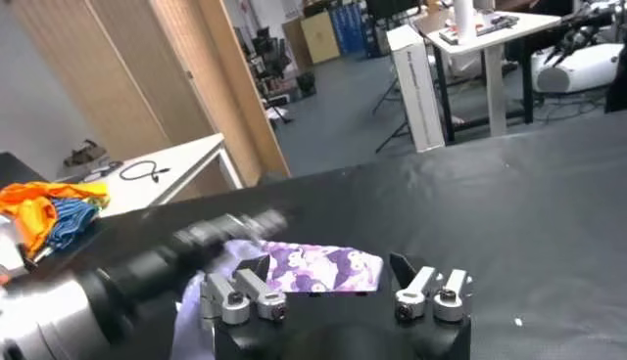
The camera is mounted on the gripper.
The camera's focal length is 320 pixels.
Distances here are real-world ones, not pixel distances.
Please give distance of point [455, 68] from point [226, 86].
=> Roughly 2.36 meters.
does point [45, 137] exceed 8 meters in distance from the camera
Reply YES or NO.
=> NO
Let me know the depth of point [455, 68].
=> It's 3.33 meters away.
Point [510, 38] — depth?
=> Looks like 1.13 meters.
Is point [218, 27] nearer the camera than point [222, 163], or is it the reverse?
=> Point [222, 163] sits closer.
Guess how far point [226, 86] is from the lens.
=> 2.41 meters from the camera.
